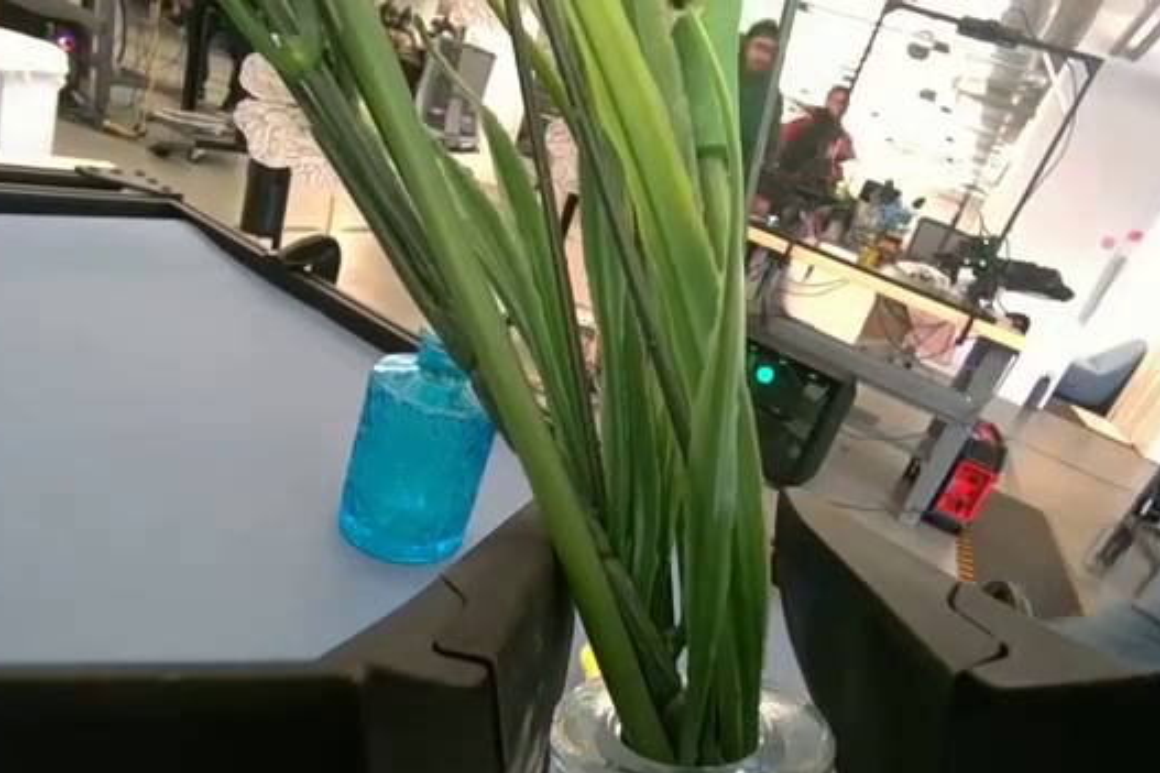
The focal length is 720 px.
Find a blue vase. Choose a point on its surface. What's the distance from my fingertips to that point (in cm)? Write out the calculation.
Where the fingertips would meet: pixel (683, 520), depth ≈ 10.9 cm
Blue vase: pixel (423, 437), depth ≈ 31.6 cm
Ahead = object depth - fingertip depth = 31.6 - 10.9 = 20.7 cm
Right of the fingertips ≈ -9.5 cm
Down from the fingertips ≈ -0.2 cm
Total distance = √(ahead² + right² + down²) = √(20.7² + (-9.5)² + (-0.2)²) = 22.8 cm
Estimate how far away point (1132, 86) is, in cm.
344.2
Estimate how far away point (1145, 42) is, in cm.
339.0
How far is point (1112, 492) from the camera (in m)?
3.52
